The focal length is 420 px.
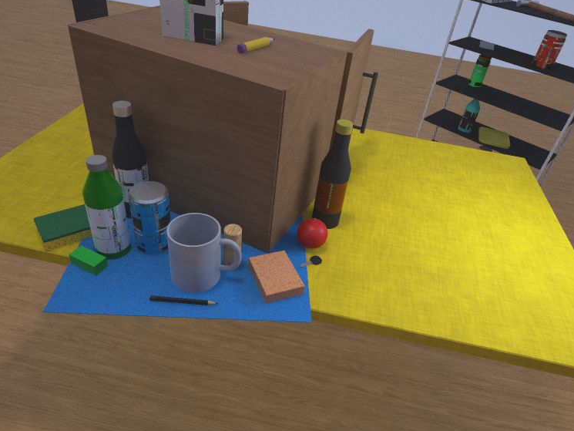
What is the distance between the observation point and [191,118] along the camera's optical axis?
0.721 m

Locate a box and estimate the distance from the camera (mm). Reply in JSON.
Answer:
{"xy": [276, 277], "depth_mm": 733}

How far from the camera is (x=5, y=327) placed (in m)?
1.473

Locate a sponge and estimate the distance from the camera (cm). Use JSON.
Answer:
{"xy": [63, 227], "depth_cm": 77.3}

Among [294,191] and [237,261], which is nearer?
[237,261]

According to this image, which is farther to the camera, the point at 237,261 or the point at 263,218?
the point at 263,218

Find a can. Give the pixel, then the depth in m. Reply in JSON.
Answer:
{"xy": [149, 216], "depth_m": 0.720}

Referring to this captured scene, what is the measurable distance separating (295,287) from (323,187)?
0.221 metres

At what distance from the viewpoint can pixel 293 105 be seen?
2.150 feet

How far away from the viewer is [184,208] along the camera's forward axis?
855mm

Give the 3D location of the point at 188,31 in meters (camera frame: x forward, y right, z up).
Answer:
(0.736, -0.173, 0.322)

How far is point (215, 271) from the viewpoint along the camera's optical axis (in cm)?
71.5

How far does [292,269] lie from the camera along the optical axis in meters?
0.751

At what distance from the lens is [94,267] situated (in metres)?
0.712

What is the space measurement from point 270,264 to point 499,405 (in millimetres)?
1155

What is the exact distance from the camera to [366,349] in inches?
60.93

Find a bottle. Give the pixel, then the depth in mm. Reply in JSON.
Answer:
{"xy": [127, 152], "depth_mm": 762}

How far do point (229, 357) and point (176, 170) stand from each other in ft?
2.881

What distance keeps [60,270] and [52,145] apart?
84.1cm

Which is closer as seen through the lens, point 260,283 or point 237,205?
point 260,283

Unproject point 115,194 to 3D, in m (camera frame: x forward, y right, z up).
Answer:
(0.688, -0.280, 0.034)
